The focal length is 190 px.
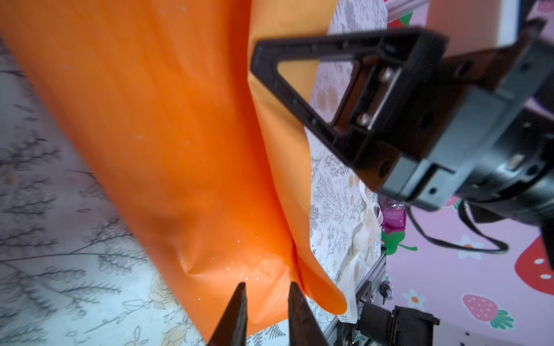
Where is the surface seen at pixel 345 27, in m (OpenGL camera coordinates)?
(0.135, 0.256, -0.343)

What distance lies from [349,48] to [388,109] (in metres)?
0.032

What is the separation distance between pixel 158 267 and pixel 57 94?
0.304 feet

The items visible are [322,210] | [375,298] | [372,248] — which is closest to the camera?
[322,210]

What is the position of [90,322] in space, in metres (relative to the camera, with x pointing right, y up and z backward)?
(-0.097, -0.072, -0.104)

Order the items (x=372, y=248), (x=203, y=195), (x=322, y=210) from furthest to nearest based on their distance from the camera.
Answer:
(x=372, y=248)
(x=322, y=210)
(x=203, y=195)

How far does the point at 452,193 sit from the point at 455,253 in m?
0.685

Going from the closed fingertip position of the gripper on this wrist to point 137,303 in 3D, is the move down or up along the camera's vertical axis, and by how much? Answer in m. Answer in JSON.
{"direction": "down", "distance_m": 0.021}

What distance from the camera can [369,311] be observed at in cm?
40.6

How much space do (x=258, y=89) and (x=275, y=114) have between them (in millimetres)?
14

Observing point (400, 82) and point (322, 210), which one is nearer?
point (400, 82)

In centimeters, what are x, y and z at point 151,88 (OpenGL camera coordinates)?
(-6.0, 4.4, -9.9)

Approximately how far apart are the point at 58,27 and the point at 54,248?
0.301 feet

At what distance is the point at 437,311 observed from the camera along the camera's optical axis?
0.578 metres

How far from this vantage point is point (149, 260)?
0.125 m

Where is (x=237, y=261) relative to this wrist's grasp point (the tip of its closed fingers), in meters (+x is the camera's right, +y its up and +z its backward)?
(-0.022, -0.004, -0.046)

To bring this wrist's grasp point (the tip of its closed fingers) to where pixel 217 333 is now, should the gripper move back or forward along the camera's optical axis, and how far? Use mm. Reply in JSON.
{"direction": "back", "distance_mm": 30}

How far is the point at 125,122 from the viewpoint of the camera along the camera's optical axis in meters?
0.096

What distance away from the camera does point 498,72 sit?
2.49 inches

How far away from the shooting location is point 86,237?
10.2cm

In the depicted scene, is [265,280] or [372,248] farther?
[372,248]

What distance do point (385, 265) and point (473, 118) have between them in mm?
728

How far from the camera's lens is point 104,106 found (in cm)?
9.0

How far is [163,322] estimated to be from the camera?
0.434ft

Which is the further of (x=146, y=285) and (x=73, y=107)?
(x=146, y=285)

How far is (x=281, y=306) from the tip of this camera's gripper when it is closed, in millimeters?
87

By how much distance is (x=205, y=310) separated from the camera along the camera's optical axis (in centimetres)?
13.0
